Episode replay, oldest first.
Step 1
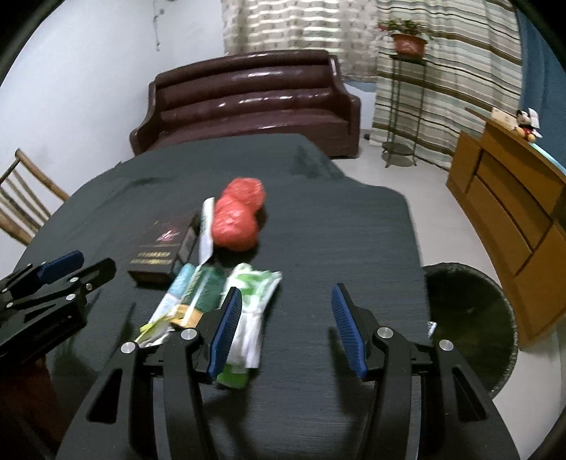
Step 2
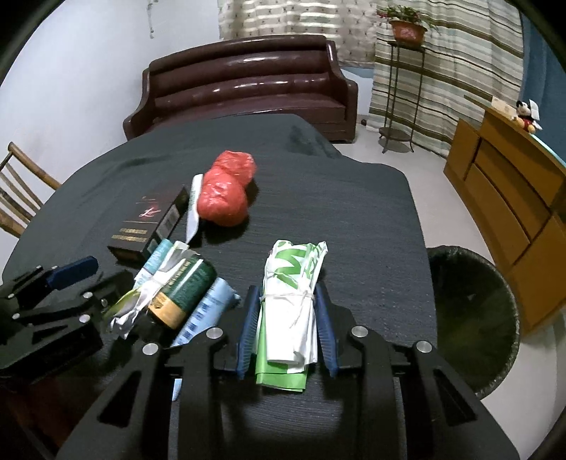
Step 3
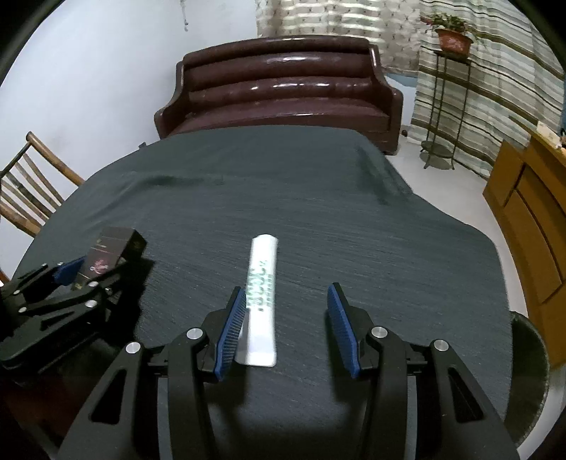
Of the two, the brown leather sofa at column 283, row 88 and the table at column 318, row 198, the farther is the brown leather sofa.
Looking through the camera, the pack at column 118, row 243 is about 0.138m away.
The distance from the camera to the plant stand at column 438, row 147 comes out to 1.301m.
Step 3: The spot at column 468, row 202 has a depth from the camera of 1.053m.
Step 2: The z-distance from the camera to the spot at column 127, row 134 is 1.225m.
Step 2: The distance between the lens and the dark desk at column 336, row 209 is 0.191m.
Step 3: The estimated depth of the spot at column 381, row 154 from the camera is 0.338m.
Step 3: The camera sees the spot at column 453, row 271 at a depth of 0.138m.
